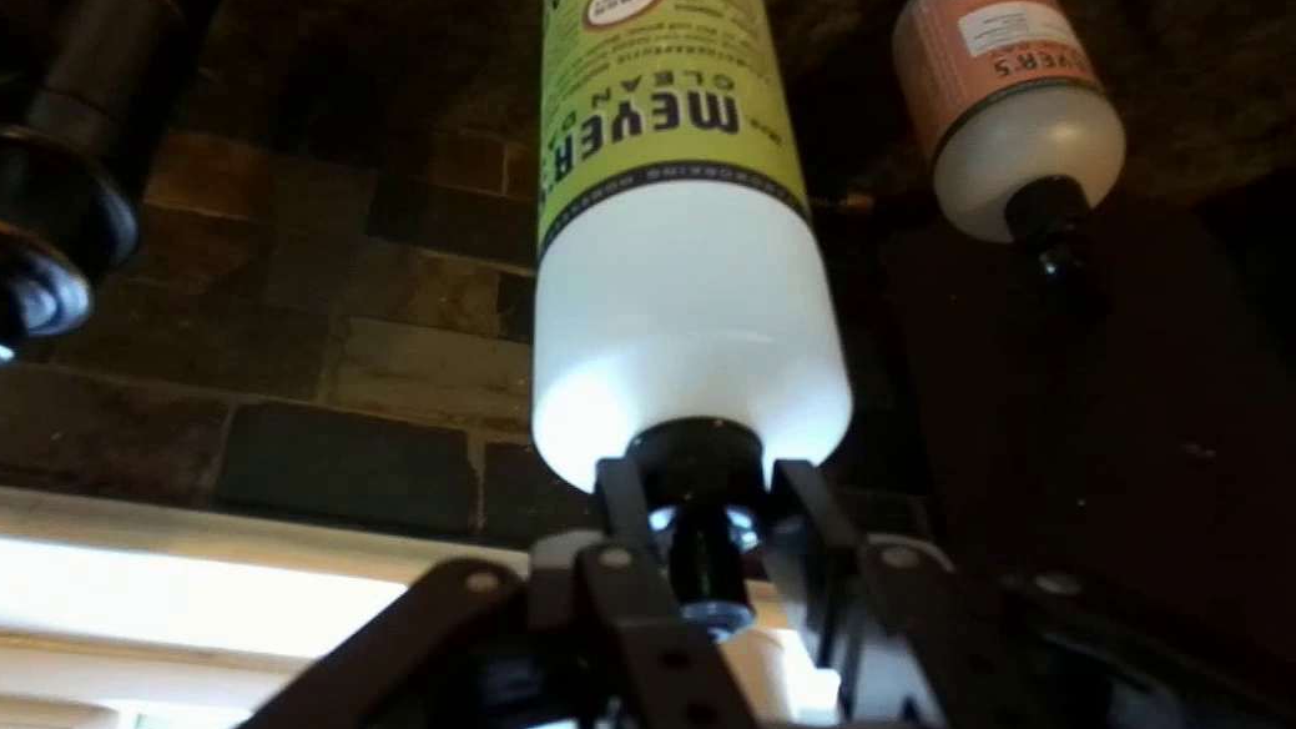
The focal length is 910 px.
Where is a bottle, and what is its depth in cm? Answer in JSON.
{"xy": [685, 332], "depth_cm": 16.4}
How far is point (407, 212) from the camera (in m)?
0.44
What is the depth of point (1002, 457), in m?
0.37
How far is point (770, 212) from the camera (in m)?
0.18
